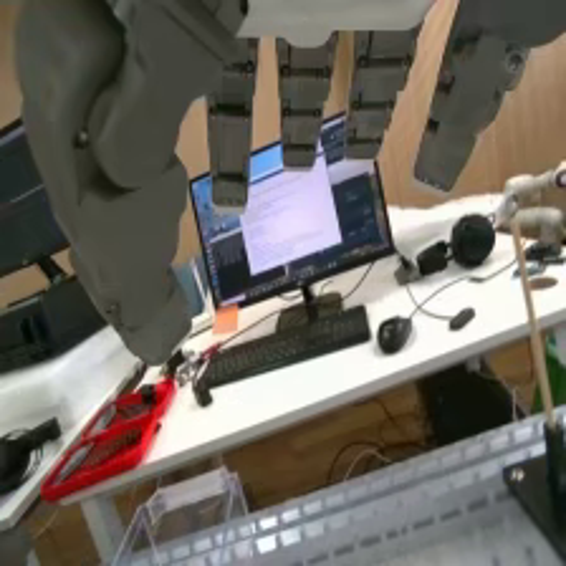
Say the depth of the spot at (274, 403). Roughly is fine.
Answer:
70 centimeters
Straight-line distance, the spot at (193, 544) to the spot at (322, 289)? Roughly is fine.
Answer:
88 centimeters
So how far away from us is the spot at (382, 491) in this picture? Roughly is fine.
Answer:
35 centimeters
